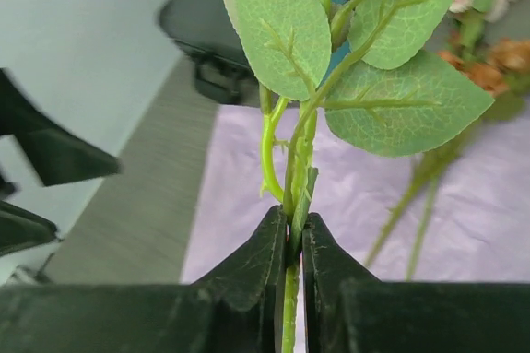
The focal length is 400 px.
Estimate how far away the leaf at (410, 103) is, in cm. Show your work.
True size ≈ 4.2 cm
Edge pixels: (326, 120), (482, 90)
Size in pixels = √((482 − 326)² + (120 − 90)²) = 159 px
Distance from the camera = focal length × true size ÷ size in pixels = 400 × 4.2 ÷ 159 = 10.6 cm
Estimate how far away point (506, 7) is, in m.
0.504
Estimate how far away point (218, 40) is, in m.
0.599
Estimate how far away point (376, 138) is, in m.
0.114
